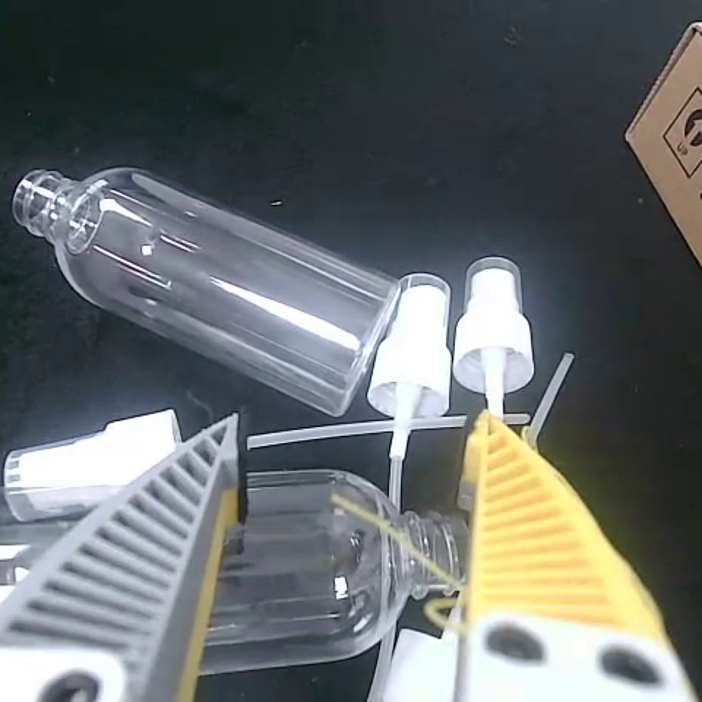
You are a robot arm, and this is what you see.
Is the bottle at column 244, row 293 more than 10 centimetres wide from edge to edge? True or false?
False
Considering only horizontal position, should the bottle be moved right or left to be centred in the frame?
Right
